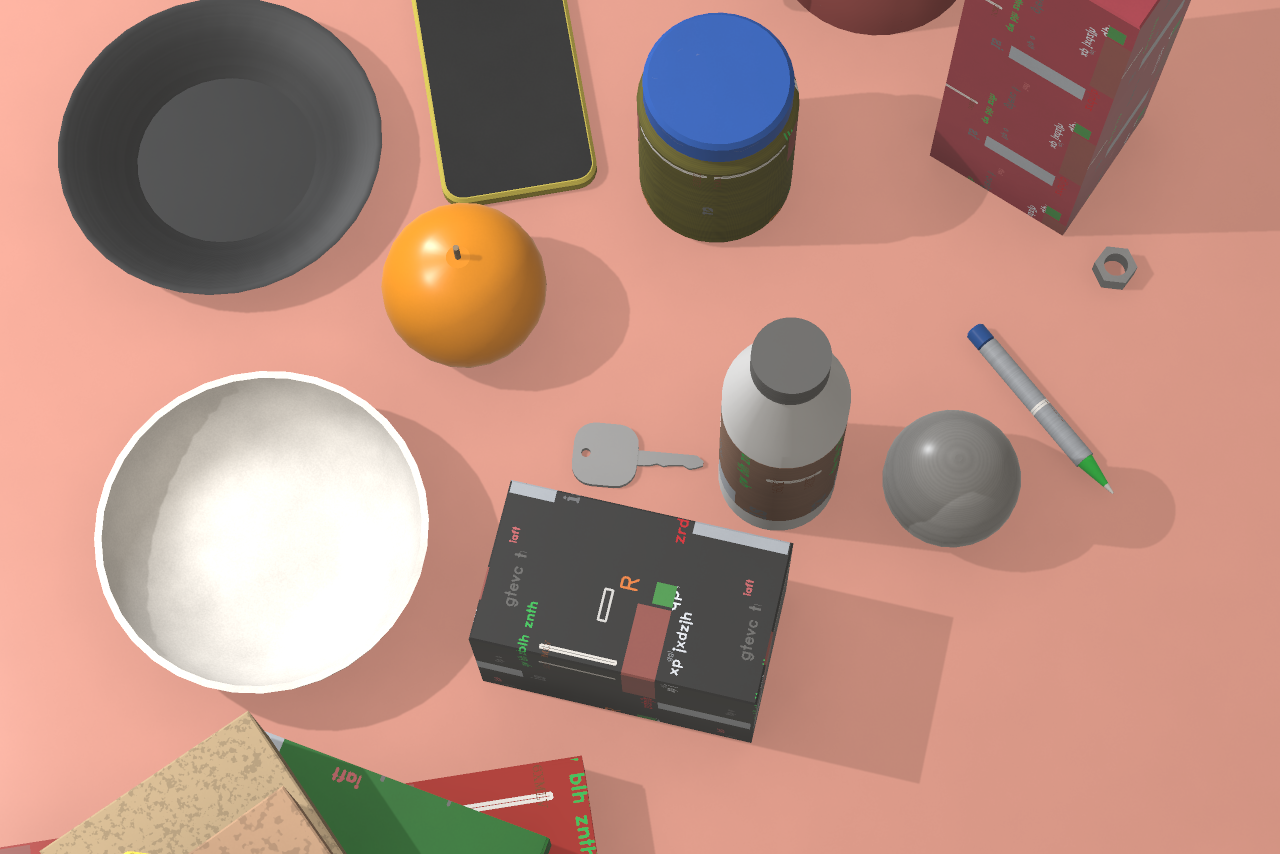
How far off is the point at (28, 131) from whoever took this picture? Tell me briefly.
Answer:
About 112.4 centimetres from the camera.
Measure how far the ball at (951, 478) and the key at (617, 456) are from each other. Tell me briefly.
Answer:
roughly 14.8 centimetres
Please report the distance between the lens and the box at (630, 610). Tell me briefly.
Answer:
About 97.3 centimetres from the camera.
dist the box at (630, 610) to the pen at (1036, 403)? Tell me briefly.
Answer:
Around 21.2 centimetres, point to point.
How far from the point at (374, 597) is the point at (427, 82)? Tell me briefly.
Answer:
Approximately 23.8 centimetres.
Need depth of the point at (374, 597) from the camera. Tell me briefly.
Answer:
Approximately 104.2 centimetres.
